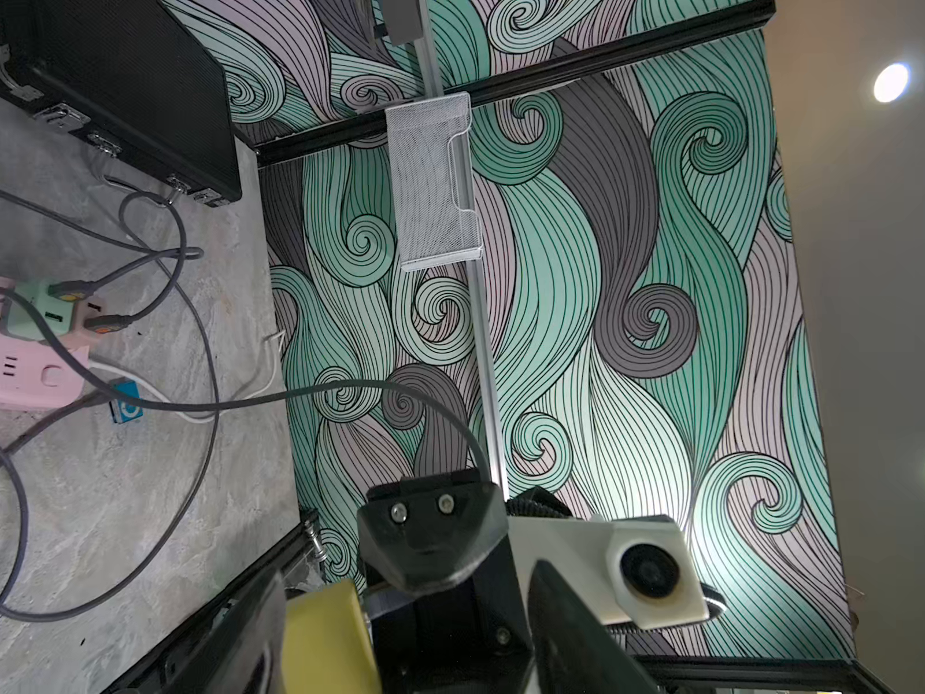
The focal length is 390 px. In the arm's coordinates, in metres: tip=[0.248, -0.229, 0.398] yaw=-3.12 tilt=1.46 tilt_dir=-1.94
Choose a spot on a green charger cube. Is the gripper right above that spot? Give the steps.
Green charger cube: at (28, 329)
Where the gripper would land: left of the picture
Gap right in the picture ≈ 0.032 m
Gap up in the picture ≈ 0.193 m
Picture right, in the arm's axes = (cos(yaw), sin(yaw)) = (cos(-3.12), sin(-3.12)) = (-1.000, -0.022)
Picture up, in the arm's axes = (-sin(yaw), cos(yaw)) = (0.022, -1.000)
Move = gap right × picture right + gap up × picture up = 0.032 × (-1.000, -0.022) + 0.193 × (0.022, -1.000) = (-0.028, -0.194) m
Target = tip + move = (0.248, -0.229) + (-0.028, -0.194) = (0.220, -0.423) m
Distance to move = √((-0.028)² + (-0.194)²) = 0.196 m
Lined up (within 0.02 m)? 0.196 ≥ 0.02, so no
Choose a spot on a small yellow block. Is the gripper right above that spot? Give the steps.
Small yellow block: at (329, 643)
Where the gripper would land: left of the picture
Gap right in the picture ≈ 0.057 m
Gap up in the picture ≈ -0.007 m
Picture right, in the arm's axes = (cos(yaw), sin(yaw)) = (cos(-3.12), sin(-3.12)) = (-1.000, -0.022)
Picture up, in the arm's axes = (-sin(yaw), cos(yaw)) = (0.022, -1.000)
Move = gap right × picture right + gap up × picture up = 0.057 × (-1.000, -0.022) + (-0.007) × (0.022, -1.000) = (-0.057, 0.006) m
Target = tip + move = (0.248, -0.229) + (-0.057, 0.006) = (0.191, -0.223) m
Distance to move = √((-0.057)² + 0.006²) = 0.057 m
Lined up (within 0.02 m)? 0.057 ≥ 0.02, so no
